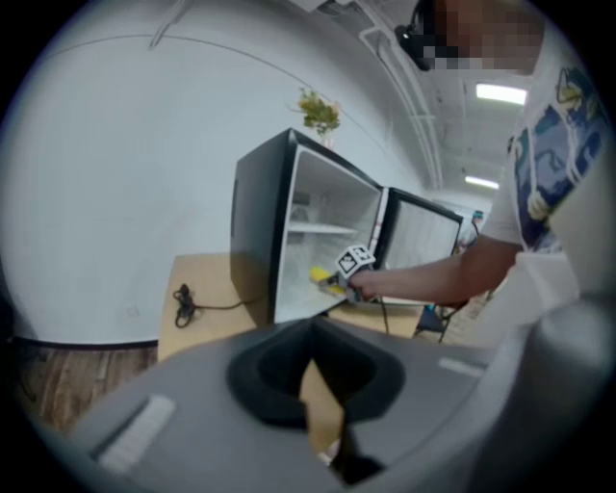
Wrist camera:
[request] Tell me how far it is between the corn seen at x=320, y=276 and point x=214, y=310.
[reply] 38.2 cm
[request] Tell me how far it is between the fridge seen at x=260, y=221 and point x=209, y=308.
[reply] 35.9 cm
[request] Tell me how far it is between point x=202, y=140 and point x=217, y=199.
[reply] 35.6 cm
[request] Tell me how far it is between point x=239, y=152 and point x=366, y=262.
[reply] 91.6 cm
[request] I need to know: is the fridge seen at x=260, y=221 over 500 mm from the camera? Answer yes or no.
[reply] no
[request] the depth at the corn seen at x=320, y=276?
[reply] 52.3 cm
